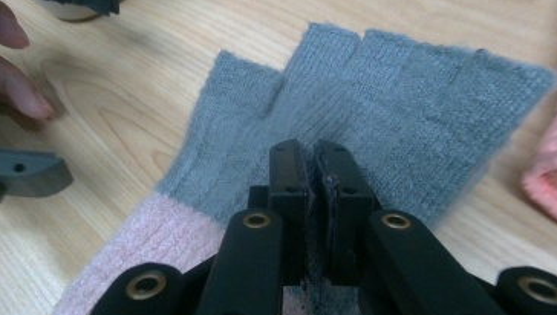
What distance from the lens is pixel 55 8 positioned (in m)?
0.226

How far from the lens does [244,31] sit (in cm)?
21.6

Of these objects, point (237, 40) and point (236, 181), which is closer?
point (236, 181)

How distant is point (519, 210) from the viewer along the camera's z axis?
14.8 centimetres

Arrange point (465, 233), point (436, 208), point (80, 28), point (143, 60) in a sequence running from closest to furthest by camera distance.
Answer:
point (436, 208)
point (465, 233)
point (143, 60)
point (80, 28)

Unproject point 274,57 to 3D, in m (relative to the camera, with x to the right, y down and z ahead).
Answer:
(-0.002, -0.061, 0.203)

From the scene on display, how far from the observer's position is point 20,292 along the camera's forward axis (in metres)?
0.147

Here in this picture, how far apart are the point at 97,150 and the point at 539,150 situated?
20.9 cm

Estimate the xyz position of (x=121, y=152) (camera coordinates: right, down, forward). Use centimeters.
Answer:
(-8.5, -0.3, 17.8)

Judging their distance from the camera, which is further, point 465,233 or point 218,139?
point 465,233

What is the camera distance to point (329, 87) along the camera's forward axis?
112 mm

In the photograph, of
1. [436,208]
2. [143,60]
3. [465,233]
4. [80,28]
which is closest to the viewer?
[436,208]

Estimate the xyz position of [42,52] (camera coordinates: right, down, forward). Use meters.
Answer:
(-0.161, -0.072, 0.222)

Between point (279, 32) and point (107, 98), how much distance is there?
11.4 cm

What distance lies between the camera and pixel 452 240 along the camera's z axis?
0.144 m

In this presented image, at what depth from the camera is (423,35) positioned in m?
0.203

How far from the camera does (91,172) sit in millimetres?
174

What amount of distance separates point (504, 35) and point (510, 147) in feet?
0.260

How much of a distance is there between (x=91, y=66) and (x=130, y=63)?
27 millimetres

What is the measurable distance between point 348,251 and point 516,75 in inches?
2.80

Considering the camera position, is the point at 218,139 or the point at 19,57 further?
the point at 19,57

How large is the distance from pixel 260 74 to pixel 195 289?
8.6 centimetres

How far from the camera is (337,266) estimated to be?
0.248 ft
